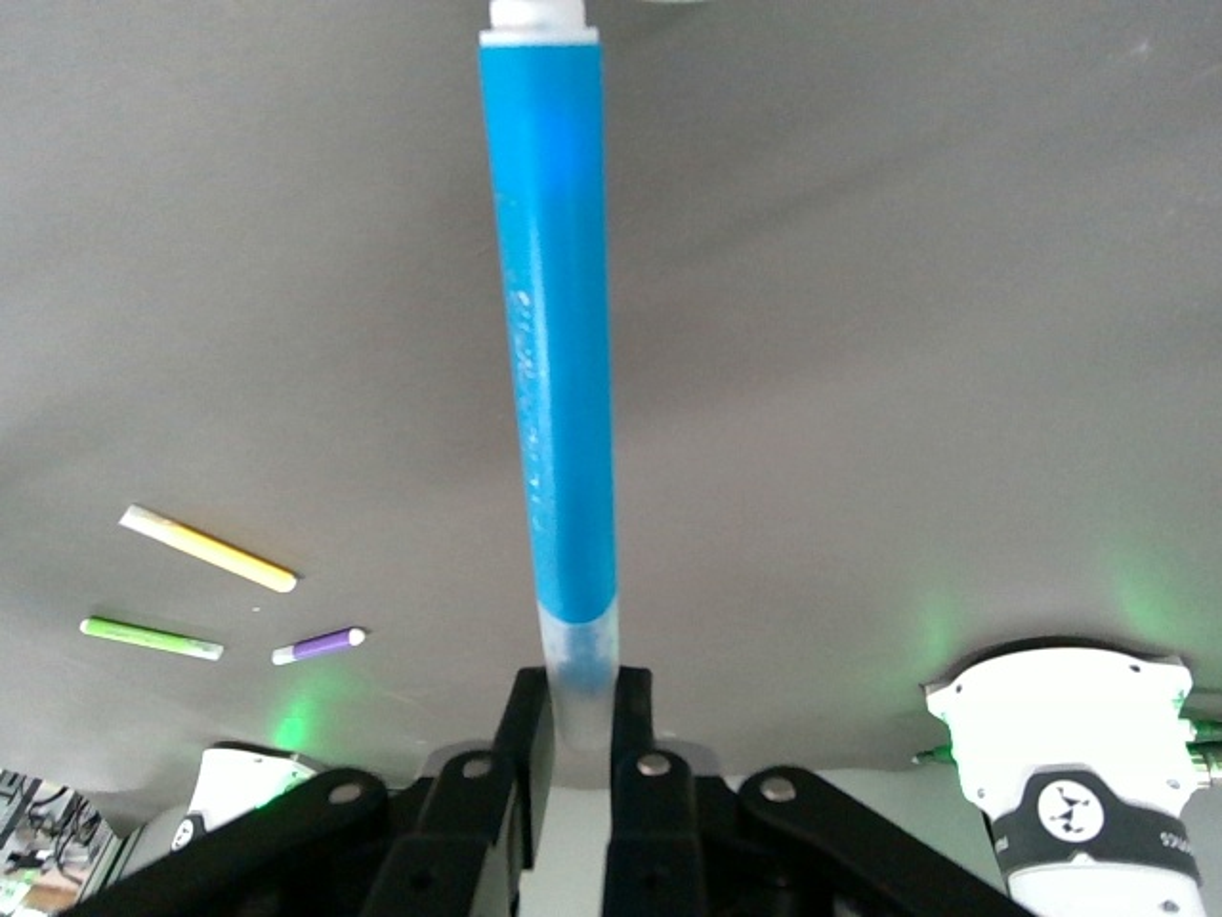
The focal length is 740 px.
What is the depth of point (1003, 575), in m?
0.491
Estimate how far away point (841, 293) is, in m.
0.329
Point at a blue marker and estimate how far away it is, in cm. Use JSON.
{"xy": [541, 58], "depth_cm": 8.2}
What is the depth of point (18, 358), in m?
0.427
